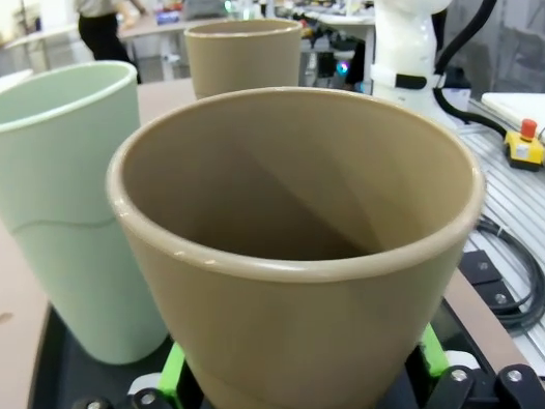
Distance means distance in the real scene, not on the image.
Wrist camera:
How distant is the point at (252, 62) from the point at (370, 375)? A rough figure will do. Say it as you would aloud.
twenty centimetres
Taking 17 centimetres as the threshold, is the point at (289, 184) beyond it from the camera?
nope
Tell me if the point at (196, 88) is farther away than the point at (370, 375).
yep
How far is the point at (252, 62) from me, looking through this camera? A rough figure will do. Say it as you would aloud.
twenty-three centimetres
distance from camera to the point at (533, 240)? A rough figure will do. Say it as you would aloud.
forty-nine centimetres
